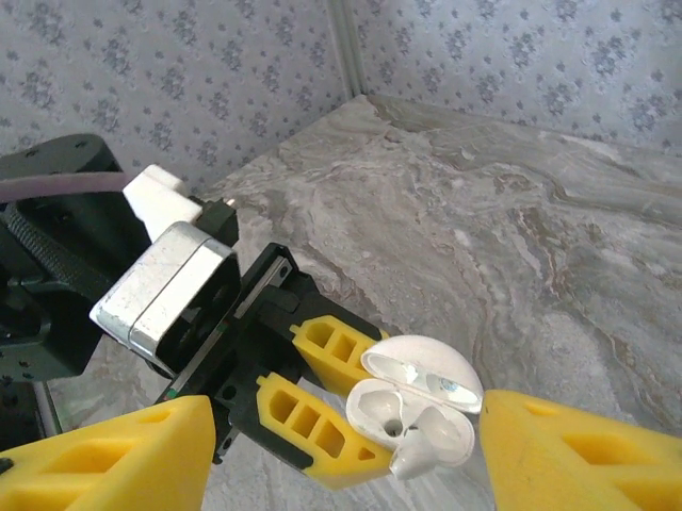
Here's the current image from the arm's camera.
- the point at column 648, row 50 z distance from camera (millimeters): 457
- the earbud at pixel column 422, row 448 / the case at pixel column 400, row 402 distance (millimeters): 17
- nearer of the point at column 374, row 452 and the point at column 545, row 68: point at column 374, row 452
- the point at column 236, row 58 observed depth (millimeters): 706
- the earbud at pixel column 422, row 448 vs the point at column 392, row 263 closest: earbud at pixel column 422, row 448
